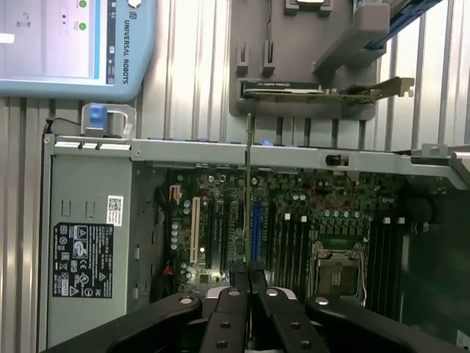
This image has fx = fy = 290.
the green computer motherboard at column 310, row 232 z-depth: 39.6 cm.
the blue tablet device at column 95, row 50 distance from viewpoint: 37.0 cm.
